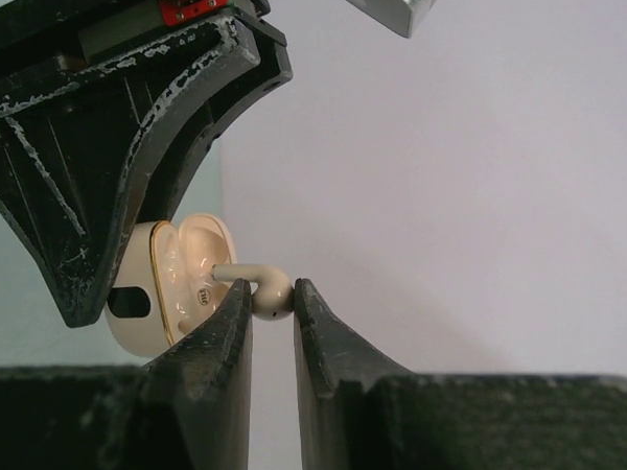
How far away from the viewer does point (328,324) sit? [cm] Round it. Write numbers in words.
Ten centimetres.

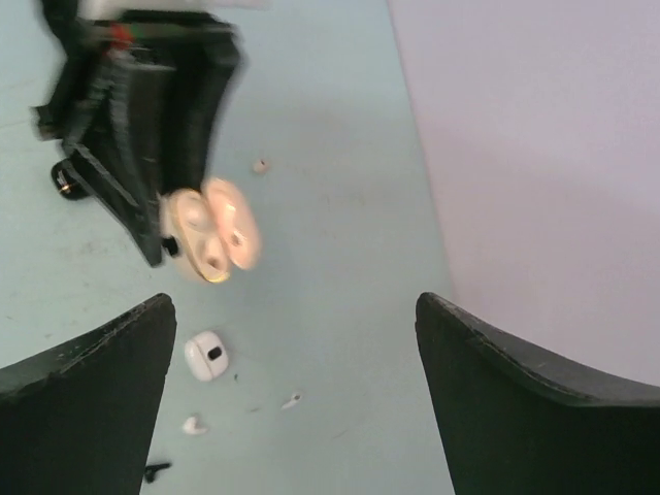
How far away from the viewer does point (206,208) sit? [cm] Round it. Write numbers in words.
Twenty-four centimetres.

